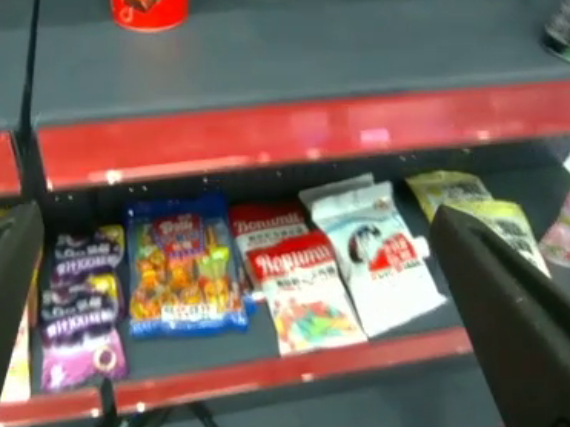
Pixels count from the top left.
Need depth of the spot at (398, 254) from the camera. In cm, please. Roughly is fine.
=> I'd say 79 centimetres.
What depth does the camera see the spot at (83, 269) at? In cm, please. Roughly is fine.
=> About 71 centimetres.
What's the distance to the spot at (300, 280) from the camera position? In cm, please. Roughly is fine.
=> Looks like 73 centimetres.
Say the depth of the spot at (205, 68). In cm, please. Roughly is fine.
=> Somewhere near 39 centimetres.
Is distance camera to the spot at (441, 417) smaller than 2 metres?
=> yep
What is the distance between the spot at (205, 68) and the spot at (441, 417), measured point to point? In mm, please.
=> roughly 956 millimetres
